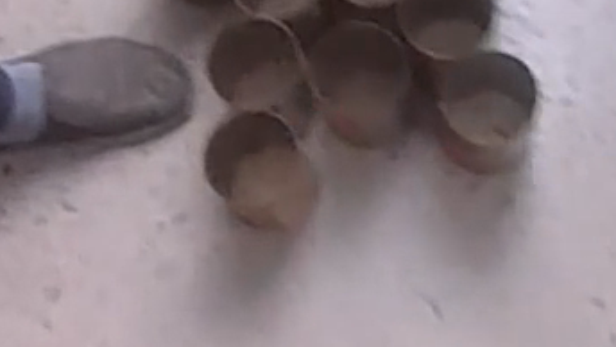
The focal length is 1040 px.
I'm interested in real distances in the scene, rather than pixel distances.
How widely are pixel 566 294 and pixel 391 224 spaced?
0.620 ft

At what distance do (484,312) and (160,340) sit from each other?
1.071 ft

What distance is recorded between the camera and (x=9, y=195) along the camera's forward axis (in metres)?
1.129

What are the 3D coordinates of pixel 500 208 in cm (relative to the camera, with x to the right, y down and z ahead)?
(19.4, 3.6, 103.9)

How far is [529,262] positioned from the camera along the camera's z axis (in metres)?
1.023

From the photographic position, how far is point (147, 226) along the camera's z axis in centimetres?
110.4

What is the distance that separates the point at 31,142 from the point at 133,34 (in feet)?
0.507

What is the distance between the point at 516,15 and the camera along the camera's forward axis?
43.24 inches

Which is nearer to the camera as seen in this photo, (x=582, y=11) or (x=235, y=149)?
(x=235, y=149)

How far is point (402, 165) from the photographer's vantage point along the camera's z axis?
106.6 cm

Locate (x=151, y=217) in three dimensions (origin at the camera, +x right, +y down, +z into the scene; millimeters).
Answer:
(-160, 44, 1105)

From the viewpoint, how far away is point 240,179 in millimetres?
985

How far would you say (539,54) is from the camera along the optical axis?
1.076 m

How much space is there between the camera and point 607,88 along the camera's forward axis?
1068mm

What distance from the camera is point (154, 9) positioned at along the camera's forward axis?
3.741 ft

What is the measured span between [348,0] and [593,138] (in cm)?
29.7

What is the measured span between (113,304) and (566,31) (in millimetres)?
550

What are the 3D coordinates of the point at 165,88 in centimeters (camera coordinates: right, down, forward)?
(-14.5, -8.8, 108.7)

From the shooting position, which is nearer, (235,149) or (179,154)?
(235,149)

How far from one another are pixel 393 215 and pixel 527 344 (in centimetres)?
18.5
